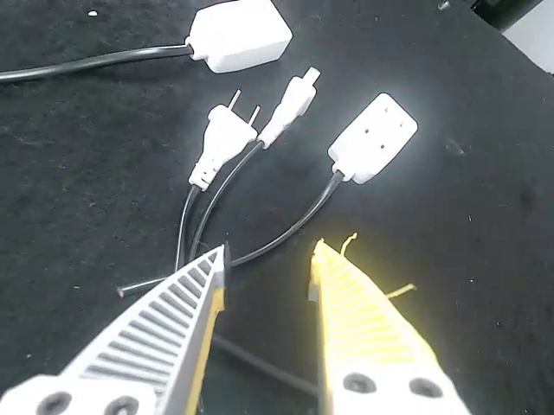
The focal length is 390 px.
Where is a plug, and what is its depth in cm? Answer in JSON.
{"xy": [382, 130], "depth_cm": 21.6}
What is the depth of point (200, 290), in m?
0.106
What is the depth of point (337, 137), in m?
0.227
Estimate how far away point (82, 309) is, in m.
0.146
